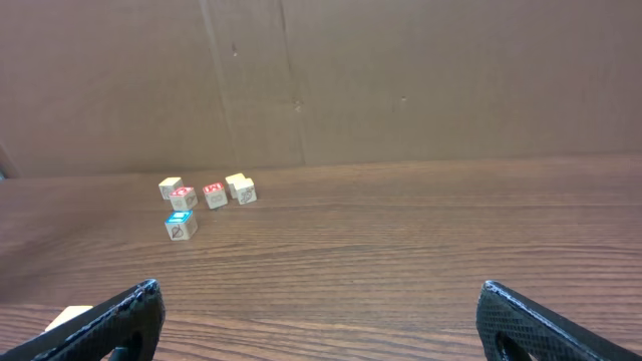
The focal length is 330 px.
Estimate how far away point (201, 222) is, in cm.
50.7
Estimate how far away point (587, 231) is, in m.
0.38
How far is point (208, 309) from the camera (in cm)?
34.2
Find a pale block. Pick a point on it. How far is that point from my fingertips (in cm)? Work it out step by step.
Where the fingertips would meet: pixel (317, 298), depth ≈ 9.5 cm
Pale block: pixel (184, 199), depth ≈ 53.2 cm
Forward = object depth − fingertip depth = 53.2 − 9.5 = 43.7 cm
Right of the fingertips ≈ -21.9 cm
Down from the fingertips ≈ -0.2 cm
Total distance = √(forward² + right² + down²) = √(43.7² + (-21.9)² + (-0.2)²) = 48.9 cm
